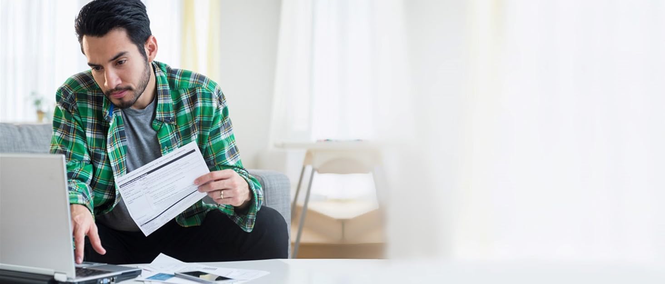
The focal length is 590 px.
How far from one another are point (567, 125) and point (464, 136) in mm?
508

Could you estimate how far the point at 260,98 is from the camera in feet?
13.6

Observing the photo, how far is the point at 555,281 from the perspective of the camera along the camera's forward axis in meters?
1.00

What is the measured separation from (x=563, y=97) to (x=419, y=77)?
80cm

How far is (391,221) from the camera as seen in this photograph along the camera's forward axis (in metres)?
3.17

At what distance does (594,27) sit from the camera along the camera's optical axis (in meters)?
2.33

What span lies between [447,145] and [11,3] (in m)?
2.38

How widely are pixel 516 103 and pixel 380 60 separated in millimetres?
875

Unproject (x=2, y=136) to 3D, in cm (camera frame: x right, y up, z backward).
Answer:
(-94, 2, -167)

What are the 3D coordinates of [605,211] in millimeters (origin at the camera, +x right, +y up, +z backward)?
(1056, -269, -2268)

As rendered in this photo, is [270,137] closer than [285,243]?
No

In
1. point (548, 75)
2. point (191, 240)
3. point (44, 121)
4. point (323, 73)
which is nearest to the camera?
point (191, 240)

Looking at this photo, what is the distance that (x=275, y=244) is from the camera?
5.14 feet

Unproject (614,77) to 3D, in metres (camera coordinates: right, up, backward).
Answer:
(1.07, 0.25, -2.22)

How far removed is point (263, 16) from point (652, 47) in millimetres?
2647

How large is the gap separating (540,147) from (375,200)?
41.8 inches

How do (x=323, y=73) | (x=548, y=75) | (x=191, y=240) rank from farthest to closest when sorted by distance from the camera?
(x=323, y=73), (x=548, y=75), (x=191, y=240)

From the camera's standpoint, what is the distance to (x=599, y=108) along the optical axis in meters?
2.30

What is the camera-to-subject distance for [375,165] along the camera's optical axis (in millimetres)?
3107

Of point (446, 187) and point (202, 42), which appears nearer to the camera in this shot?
point (446, 187)

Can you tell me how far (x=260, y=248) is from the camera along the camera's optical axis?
1540 mm

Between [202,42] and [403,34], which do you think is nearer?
[403,34]

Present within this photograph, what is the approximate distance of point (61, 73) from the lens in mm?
3250
